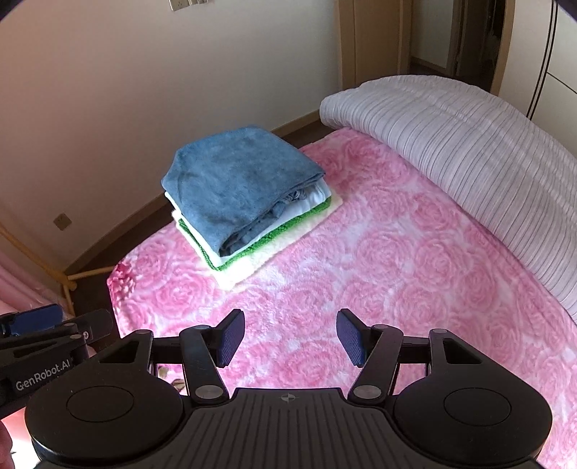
- How far does the rolled striped duvet seen at <469, 144> sit from the blanket seen at <397, 253> in cm? Just the number.
= 35.4
- How far is point <109, 51> away from point <249, 170> in cm? Just the number.
= 99.1
- Kindly provide the distance between point <400, 261> and point <293, 61>. (Unit: cm) Just the number.
= 136.6
- Report the depth value at the blanket seen at <397, 253>. (Unit: cm) Just the number.
= 55.4
- Estimate depth: the rolled striped duvet seen at <469, 144>. (Unit: cm) Just the number.
= 53.8
